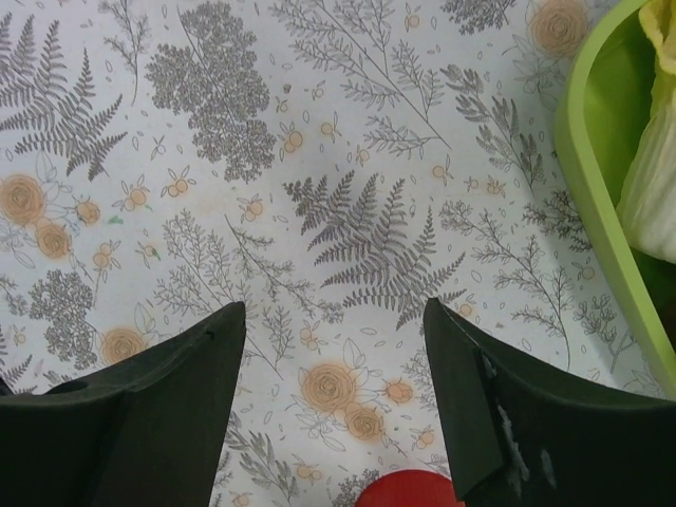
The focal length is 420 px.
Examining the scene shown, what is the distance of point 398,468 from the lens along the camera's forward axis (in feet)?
1.110

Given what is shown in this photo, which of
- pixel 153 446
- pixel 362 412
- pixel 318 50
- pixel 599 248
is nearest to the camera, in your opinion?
pixel 153 446

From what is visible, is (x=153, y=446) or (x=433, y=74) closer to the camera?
(x=153, y=446)

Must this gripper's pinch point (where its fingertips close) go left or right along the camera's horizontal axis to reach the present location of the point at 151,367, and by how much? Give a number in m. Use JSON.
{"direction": "left", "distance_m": 0.038}

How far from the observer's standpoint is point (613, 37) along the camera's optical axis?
0.784 feet

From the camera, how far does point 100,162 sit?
1.056 ft

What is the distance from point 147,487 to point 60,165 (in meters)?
0.331

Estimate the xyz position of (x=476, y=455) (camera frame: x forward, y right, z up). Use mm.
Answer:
(95, 32, -45)

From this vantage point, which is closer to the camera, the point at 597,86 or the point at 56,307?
the point at 597,86

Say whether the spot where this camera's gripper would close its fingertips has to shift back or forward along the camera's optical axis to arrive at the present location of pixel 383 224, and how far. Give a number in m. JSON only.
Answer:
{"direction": "forward", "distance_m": 0.164}

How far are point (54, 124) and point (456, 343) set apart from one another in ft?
1.159

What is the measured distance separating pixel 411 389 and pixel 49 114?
0.356m

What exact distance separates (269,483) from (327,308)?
0.526 feet

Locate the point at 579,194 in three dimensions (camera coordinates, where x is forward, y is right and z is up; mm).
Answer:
(270, 158, 41)

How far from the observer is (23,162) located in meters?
0.326

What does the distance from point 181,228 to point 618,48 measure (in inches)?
13.22

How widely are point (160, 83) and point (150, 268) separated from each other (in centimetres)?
14.2

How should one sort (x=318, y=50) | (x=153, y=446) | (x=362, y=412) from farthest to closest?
(x=362, y=412) > (x=318, y=50) > (x=153, y=446)

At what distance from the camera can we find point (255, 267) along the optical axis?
324 millimetres

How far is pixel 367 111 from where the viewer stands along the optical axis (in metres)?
0.303

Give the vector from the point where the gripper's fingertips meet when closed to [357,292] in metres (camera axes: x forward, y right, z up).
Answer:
(0.172, 0.016, -0.007)

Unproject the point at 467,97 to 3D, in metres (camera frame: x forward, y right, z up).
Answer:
(0.297, 0.093, 0.115)

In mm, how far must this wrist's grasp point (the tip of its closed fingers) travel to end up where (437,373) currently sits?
41

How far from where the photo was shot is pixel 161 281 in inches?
13.04

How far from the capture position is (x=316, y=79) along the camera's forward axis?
0.303m

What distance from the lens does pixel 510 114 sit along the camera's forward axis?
296 mm
